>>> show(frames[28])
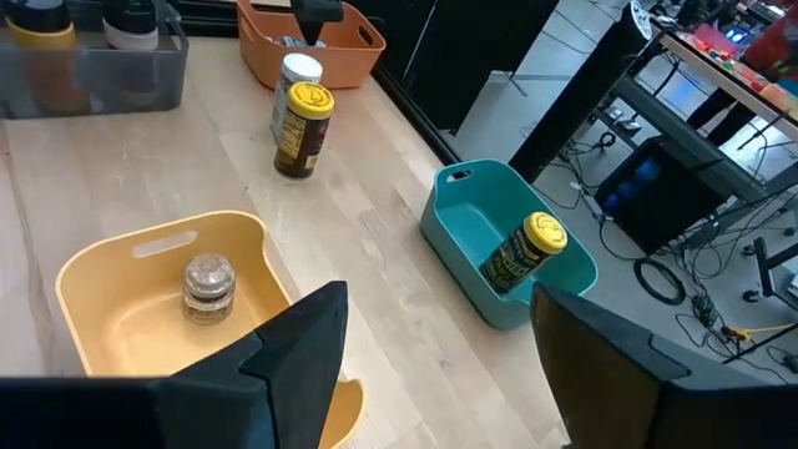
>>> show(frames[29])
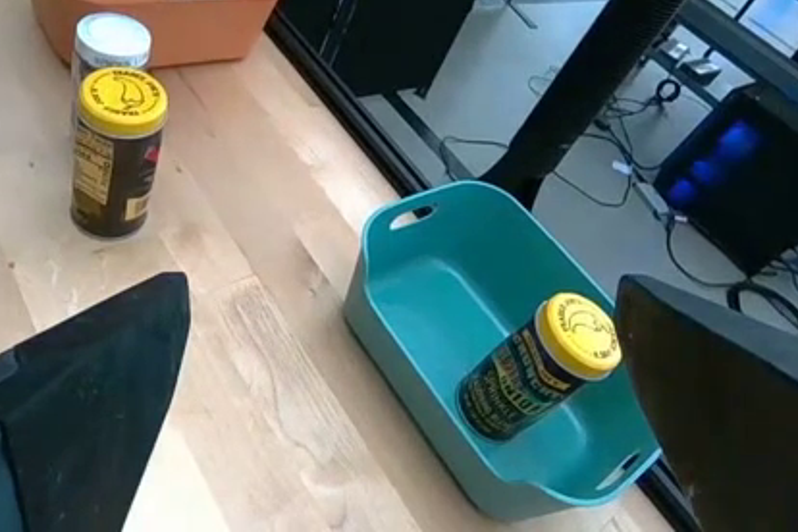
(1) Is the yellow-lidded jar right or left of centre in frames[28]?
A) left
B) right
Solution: B)
